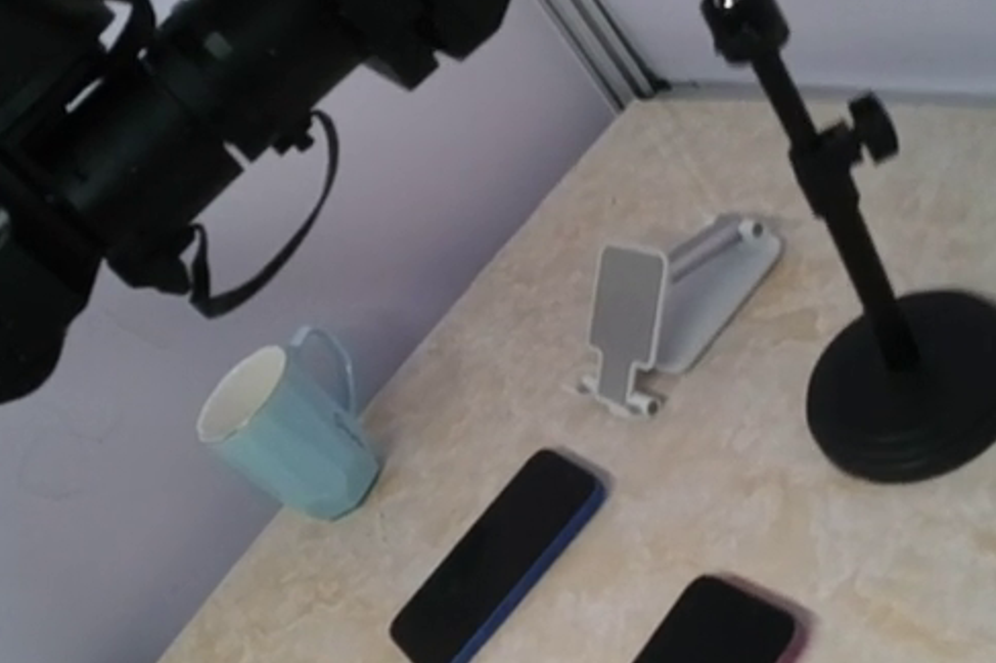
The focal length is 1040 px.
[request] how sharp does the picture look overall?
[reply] a bit soft and blurry
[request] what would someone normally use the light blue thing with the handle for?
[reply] drinking hot drinks
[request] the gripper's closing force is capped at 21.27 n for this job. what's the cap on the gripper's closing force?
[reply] the closing force is capped at 21.27 n.
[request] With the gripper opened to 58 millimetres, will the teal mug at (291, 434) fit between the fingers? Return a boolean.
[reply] False
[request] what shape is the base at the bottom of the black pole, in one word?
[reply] round
